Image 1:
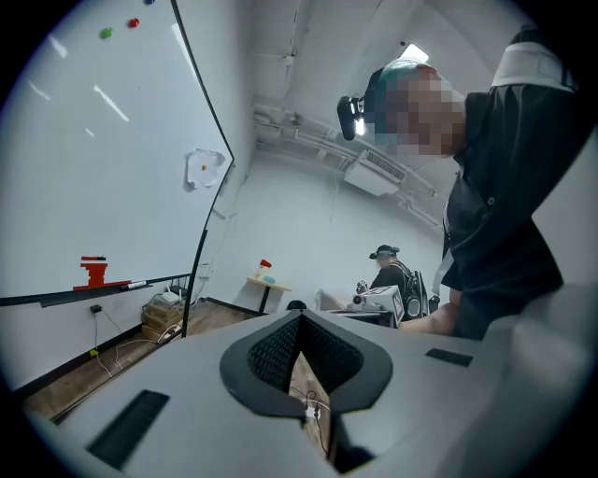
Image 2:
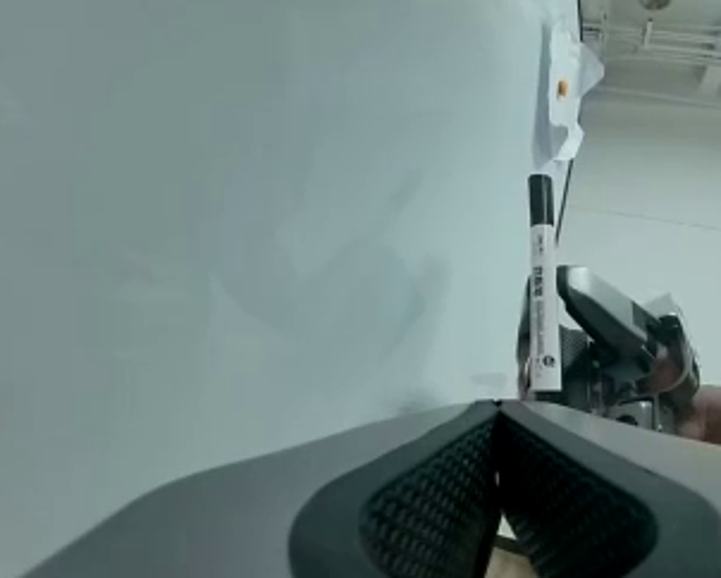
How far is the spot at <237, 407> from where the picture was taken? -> Roughly 0.4 feet
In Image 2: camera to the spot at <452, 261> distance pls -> Roughly 0.8 feet
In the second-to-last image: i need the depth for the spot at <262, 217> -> Roughly 7.9 feet
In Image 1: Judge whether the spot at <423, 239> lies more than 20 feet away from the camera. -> No
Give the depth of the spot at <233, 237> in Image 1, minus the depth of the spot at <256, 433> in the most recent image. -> 7.0 feet
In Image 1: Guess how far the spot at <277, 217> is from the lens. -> Roughly 8.0 feet
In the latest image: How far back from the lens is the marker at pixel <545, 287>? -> Roughly 0.6 feet
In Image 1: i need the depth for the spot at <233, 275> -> Roughly 7.2 feet
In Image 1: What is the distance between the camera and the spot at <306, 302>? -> Roughly 7.7 feet
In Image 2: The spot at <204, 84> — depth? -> Roughly 0.3 feet
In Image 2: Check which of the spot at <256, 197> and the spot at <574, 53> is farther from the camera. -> The spot at <574, 53>
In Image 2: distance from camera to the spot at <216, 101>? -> Roughly 0.3 feet
